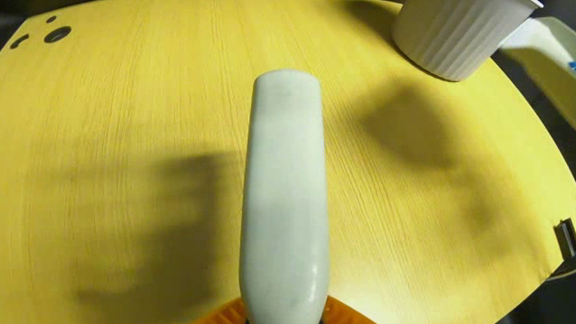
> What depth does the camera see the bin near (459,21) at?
32.4 cm.
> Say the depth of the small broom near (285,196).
11.5 cm.
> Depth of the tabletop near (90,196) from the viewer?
23.4 cm.
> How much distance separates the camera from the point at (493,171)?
35.1 cm.
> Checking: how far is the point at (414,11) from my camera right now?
38.1 cm.
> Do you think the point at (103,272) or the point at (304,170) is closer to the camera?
The point at (304,170).
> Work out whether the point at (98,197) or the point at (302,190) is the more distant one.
The point at (98,197).
